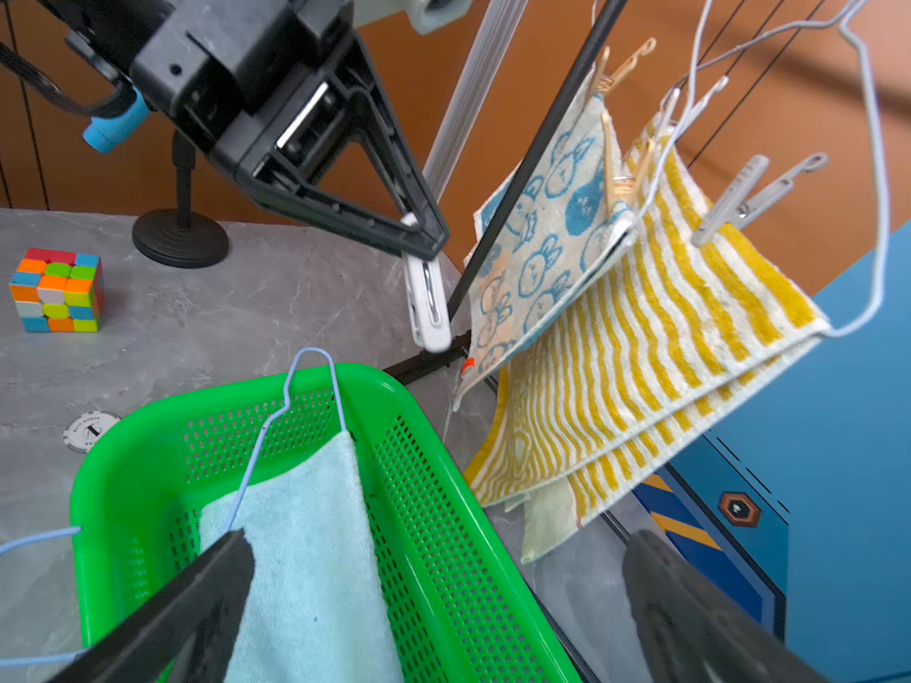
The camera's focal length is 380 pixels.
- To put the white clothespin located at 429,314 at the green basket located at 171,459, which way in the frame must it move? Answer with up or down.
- Down.
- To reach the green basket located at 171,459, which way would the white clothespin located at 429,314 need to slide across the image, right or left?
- Left.
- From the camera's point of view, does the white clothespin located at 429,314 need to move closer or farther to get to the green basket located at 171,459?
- Farther.
